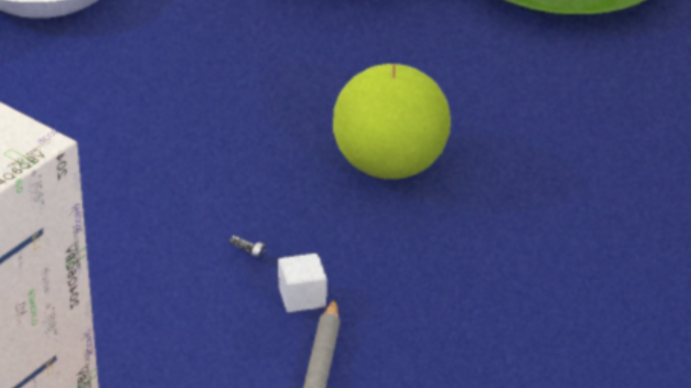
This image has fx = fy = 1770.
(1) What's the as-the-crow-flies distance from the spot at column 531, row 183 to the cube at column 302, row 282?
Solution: 0.21m.
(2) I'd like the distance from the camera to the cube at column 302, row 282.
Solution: 1.11m.
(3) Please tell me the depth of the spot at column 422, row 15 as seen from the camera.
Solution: 1.41m.
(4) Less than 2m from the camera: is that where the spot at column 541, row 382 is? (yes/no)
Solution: Yes.
